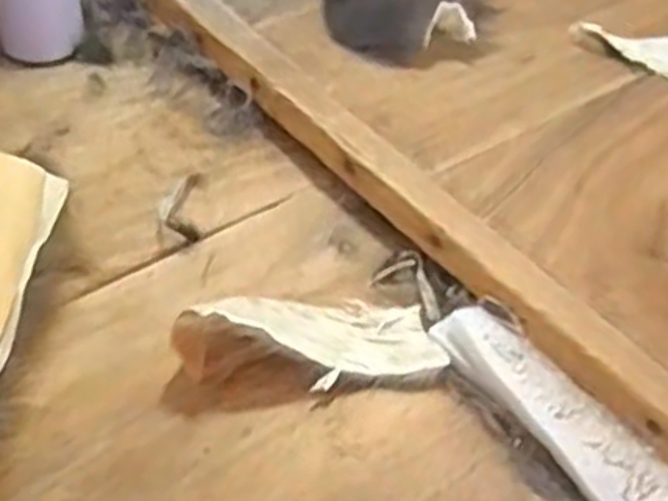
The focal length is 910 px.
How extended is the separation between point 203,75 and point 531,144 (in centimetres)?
23.3

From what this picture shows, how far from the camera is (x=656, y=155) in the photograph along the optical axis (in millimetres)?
598

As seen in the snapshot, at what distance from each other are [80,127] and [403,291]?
0.259 metres

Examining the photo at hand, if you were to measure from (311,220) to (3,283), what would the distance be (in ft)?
0.632

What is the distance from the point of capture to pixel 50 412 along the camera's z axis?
46.6 cm

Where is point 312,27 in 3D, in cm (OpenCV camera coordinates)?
(-1.5, -16.0, 66.0)

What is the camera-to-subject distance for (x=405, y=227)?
0.557 metres

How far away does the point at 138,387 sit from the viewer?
48.3 cm

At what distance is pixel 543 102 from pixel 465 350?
0.220 meters

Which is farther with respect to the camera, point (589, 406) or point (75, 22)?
point (75, 22)

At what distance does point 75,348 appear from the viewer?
1.630ft

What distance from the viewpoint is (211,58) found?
2.136ft

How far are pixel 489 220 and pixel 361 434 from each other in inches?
6.03

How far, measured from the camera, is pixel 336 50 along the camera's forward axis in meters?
0.646

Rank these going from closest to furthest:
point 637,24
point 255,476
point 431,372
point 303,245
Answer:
point 255,476 < point 431,372 < point 303,245 < point 637,24

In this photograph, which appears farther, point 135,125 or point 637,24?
point 637,24

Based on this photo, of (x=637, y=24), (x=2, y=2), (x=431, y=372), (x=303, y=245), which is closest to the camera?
(x=431, y=372)

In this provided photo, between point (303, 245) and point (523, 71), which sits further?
point (523, 71)

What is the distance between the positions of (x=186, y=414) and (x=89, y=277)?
117 mm

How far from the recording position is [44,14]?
2.121ft

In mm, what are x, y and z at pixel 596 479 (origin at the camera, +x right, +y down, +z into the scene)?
(130, 114, 454)

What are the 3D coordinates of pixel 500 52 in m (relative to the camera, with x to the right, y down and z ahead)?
(0.118, -0.140, 0.661)

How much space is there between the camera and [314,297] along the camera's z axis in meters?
0.539
